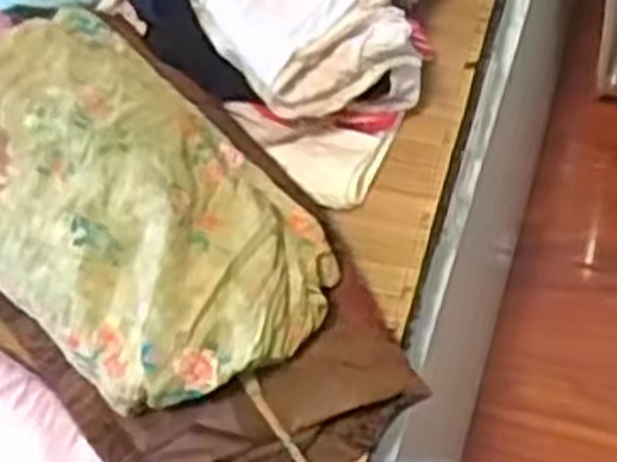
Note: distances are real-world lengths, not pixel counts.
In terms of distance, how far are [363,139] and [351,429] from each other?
23.7 cm

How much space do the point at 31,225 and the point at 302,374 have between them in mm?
182

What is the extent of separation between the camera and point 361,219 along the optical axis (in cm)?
81.0

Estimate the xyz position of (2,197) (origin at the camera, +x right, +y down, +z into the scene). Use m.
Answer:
(-0.175, -0.018, 0.697)

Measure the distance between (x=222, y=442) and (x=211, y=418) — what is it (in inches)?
0.71

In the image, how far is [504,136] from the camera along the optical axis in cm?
131.4

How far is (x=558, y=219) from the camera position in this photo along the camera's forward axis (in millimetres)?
1222

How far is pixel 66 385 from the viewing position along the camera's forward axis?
2.437ft

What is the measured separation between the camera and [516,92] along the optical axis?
1361 mm

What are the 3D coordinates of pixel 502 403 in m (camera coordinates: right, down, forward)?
(0.208, 0.186, 1.135)

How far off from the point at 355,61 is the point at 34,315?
10.86 inches

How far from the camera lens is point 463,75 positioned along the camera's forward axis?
0.887m

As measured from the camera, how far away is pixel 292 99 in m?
0.791

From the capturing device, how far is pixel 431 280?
79.6 centimetres

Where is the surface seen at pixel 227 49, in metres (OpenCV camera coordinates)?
(-0.052, -0.127, 0.805)

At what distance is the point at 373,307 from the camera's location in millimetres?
741
